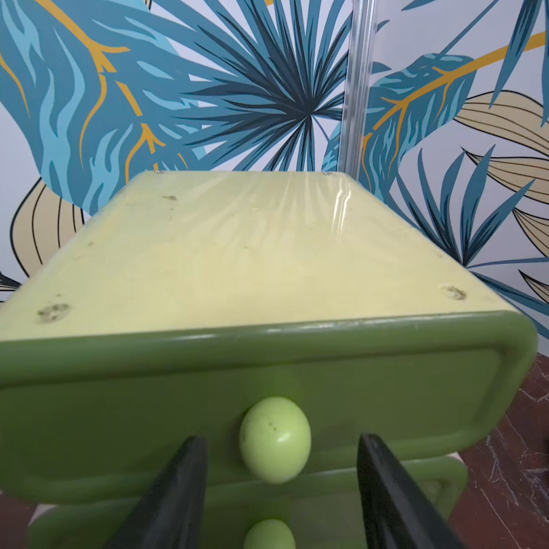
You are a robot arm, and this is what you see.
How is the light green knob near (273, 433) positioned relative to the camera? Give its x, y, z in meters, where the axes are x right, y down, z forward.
(-0.002, 0.046, 0.095)
